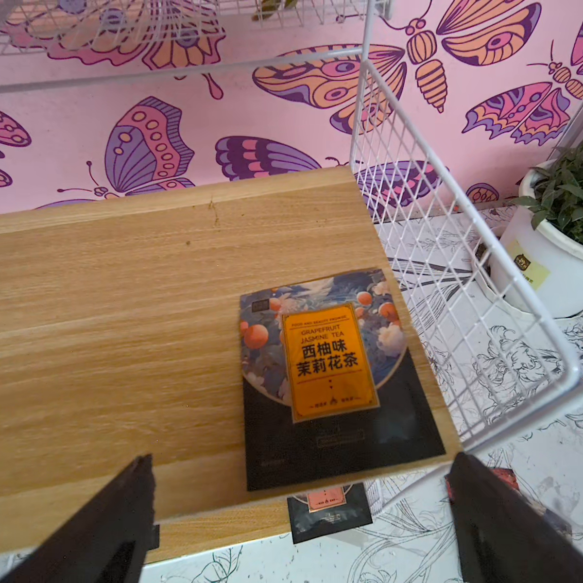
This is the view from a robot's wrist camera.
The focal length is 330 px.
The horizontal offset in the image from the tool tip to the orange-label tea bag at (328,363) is one centimetre to the right.
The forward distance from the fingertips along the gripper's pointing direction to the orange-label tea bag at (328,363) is six centimetres.
